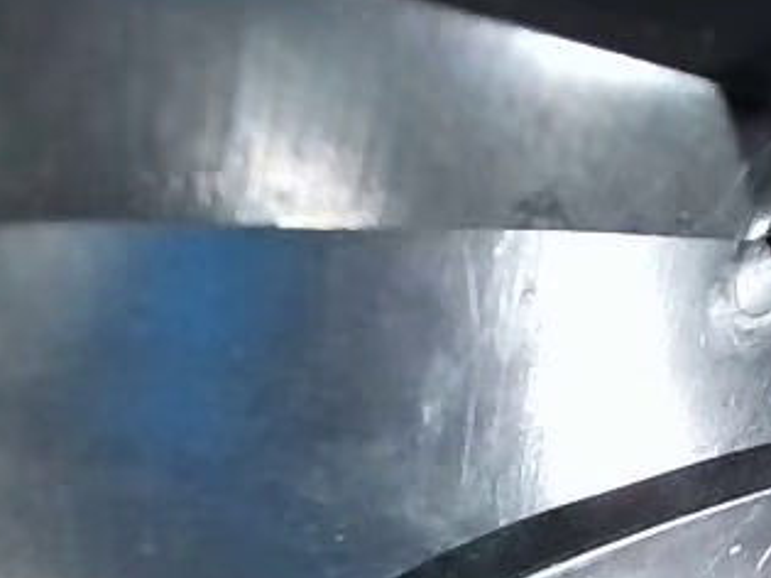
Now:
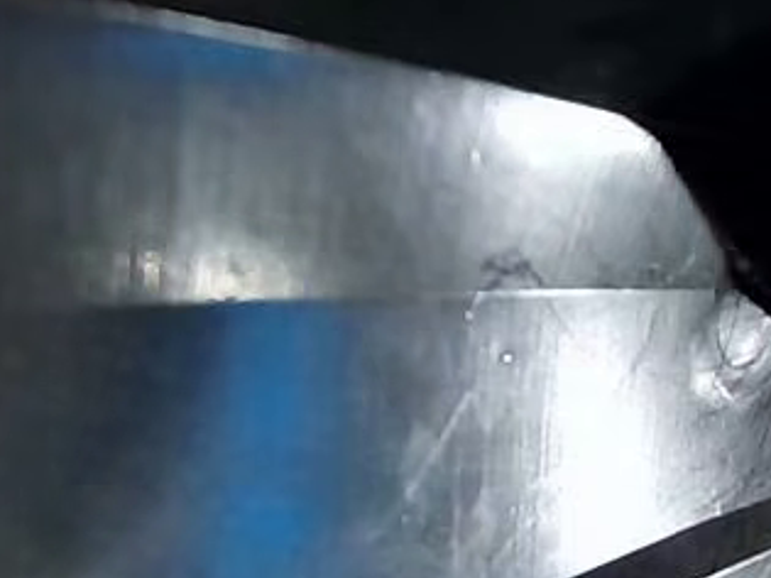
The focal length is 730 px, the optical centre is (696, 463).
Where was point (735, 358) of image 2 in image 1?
moved
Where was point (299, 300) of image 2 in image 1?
moved
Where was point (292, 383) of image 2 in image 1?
moved
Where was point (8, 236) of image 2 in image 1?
moved
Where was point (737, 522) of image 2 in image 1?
moved
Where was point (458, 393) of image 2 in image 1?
moved
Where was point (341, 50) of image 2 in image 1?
moved
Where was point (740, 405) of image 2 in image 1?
moved
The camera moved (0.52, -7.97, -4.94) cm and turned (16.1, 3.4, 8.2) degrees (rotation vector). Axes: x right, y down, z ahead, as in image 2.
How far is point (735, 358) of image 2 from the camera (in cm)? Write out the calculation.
Same point in image 1: it moved, so can't triangulate
Estimated depth ~ 11.3 cm
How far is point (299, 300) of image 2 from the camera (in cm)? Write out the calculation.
Same point in image 1: it moved, so can't triangulate
Estimated depth ~ 7.7 cm
